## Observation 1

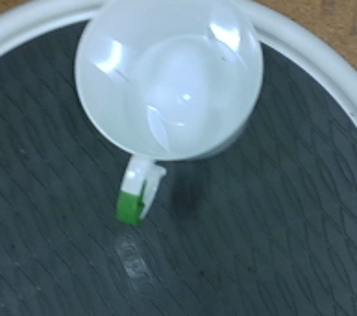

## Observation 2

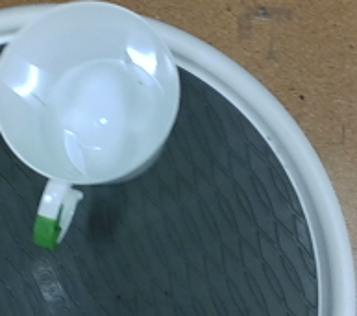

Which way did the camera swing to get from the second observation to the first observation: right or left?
left
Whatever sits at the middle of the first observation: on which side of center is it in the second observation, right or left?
left
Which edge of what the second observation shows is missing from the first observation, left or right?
right
